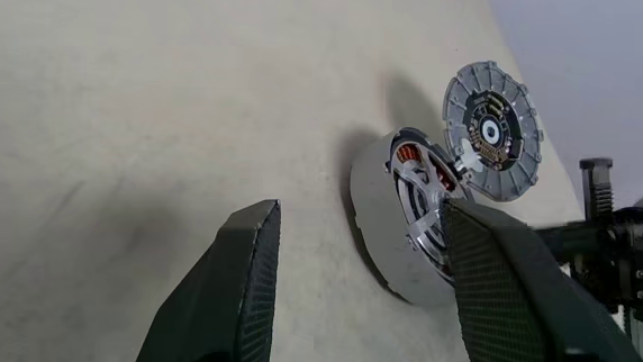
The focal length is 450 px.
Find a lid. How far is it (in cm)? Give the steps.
Position in the image: (495, 137)
Edges: (470, 64), (514, 197)
Size in the image = sqrt((514 - 470)**2 + (197 - 64)**2) = 140 px
Real size ~ 8.5 cm
Distance = focal length * real size / size in the image = 450 * 8.5 / 140 = 27.3 cm
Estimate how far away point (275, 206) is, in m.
0.114
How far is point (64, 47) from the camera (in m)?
0.132
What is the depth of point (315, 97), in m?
0.221
